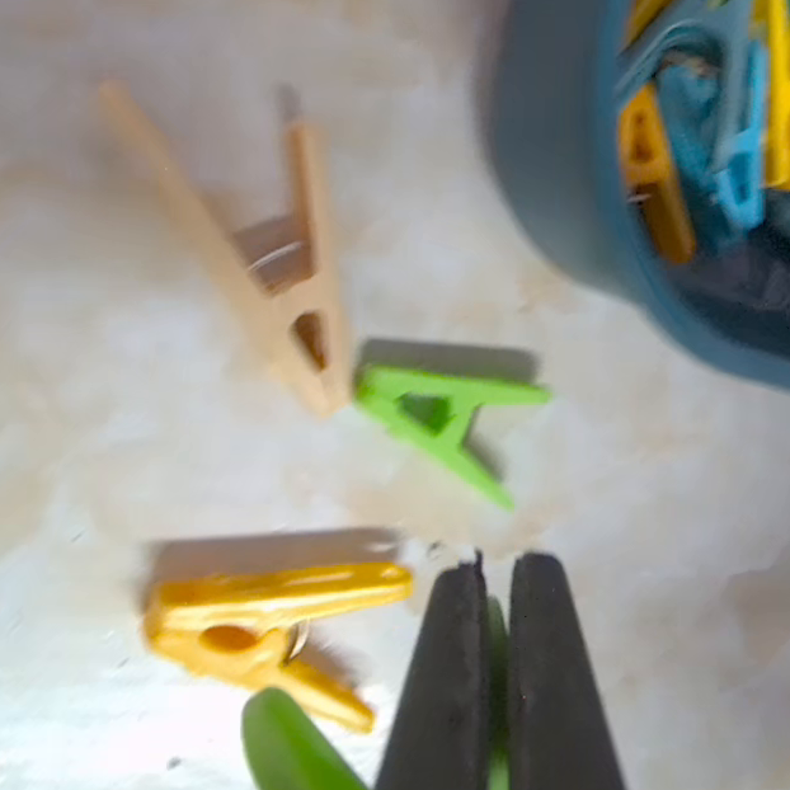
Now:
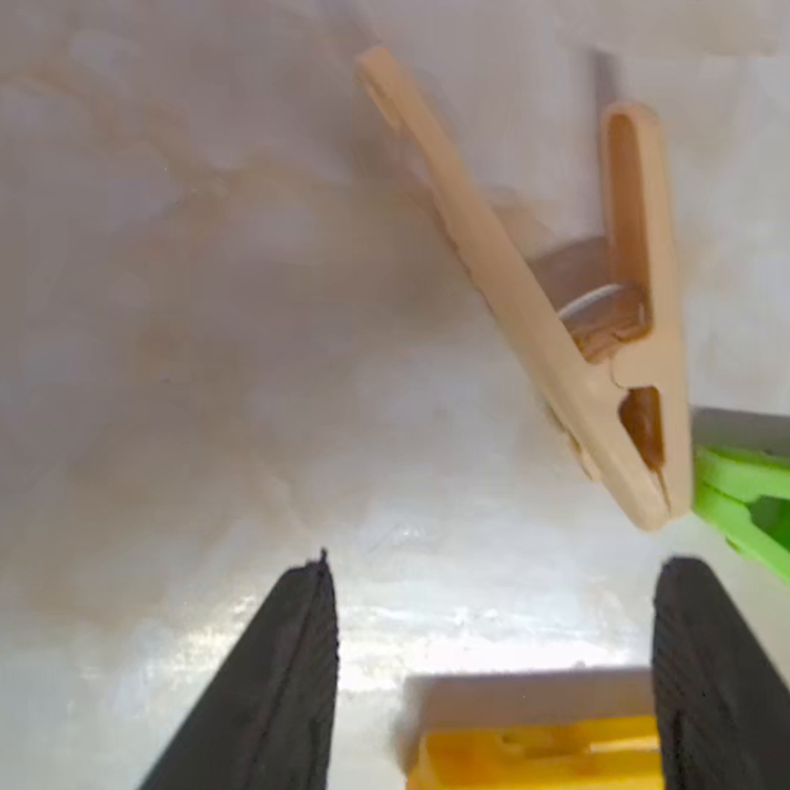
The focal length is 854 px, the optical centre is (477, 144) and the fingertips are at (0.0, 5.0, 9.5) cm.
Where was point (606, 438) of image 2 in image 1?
[282, 352]
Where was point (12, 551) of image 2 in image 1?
out of view
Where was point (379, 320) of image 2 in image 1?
[119, 279]
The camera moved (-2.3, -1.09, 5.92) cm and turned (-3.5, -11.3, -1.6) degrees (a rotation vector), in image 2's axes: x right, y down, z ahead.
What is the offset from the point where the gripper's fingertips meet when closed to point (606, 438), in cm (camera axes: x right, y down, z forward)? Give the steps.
Match in image 1: (282, 352)
Lens distortion: small
Corrected for the turn = (282, 352) rotated by (3.5, 11.3, 1.6) degrees = (450, 290)
Shift in x = 450 - 606 = -156 px
Pixels from centre = 450 - 477 = -27 px
Depth = (focal length * move right - pixels from centre * move ahead) / shift = (854 * (-2.3) - (-27) * 5.92) / (-156) = (-1964.2 - (-159.84)) / (-156) = -1804.36 / (-156) = 11.6 cm
Right of the camera ~ 1.7 cm
Down from the camera ~ 3.7 cm
From the fingertips = (right, down, depth) - fingertips = (1.7, 3.7, 11.6) - (0.0, 5.0, 9.5) = (1.7, -1.3, 2.1) cm
Between the fingers? no
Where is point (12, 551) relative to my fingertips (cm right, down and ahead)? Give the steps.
Match in image 1: out of view, so can't triangulate
Depth ~ 10.8 cm
Right of the camera ~ -5.9 cm
Down from the camera ~ 4.8 cm
From the fingertips = (right, down, depth) - fingertips = (-5.9, 4.8, 10.8) - (0.0, 5.0, 9.5) = (-5.9, -0.2, 1.3) cm
Between the fingers? no
